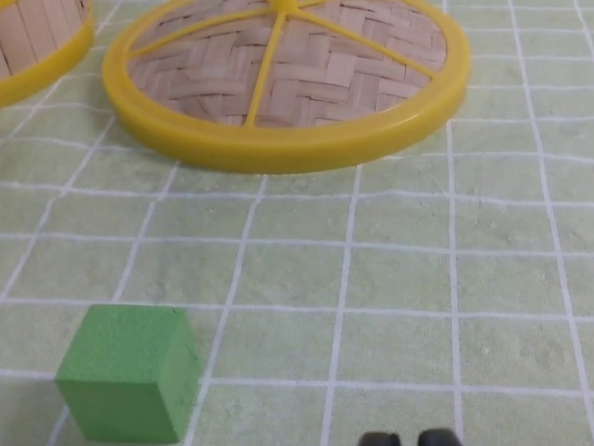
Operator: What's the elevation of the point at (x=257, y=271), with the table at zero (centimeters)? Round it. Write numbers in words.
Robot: zero centimetres
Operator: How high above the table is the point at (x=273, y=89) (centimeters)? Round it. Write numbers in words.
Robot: two centimetres
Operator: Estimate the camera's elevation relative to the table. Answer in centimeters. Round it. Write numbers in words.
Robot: twenty-two centimetres
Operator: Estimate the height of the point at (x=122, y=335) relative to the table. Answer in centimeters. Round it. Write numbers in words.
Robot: three centimetres
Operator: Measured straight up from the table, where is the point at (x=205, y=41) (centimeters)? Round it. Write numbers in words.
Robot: three centimetres
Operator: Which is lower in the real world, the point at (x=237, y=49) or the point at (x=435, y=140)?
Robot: the point at (x=435, y=140)
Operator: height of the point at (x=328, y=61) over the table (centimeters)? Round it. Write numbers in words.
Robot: three centimetres
